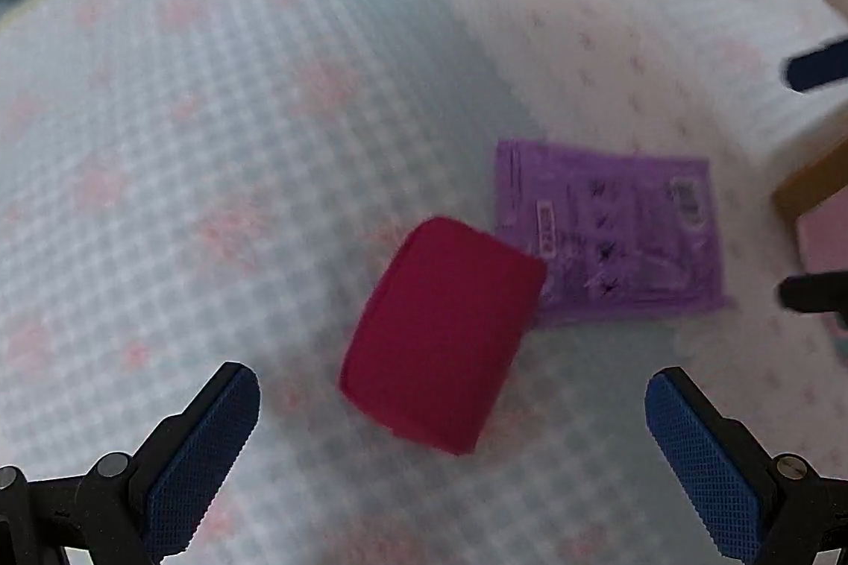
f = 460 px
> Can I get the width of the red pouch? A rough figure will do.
I'd say 7 centimeters.
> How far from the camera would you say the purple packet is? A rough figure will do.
27 centimeters, roughly.
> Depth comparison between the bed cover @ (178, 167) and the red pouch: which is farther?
The bed cover is the farther one.
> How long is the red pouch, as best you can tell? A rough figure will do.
10 centimeters or so.
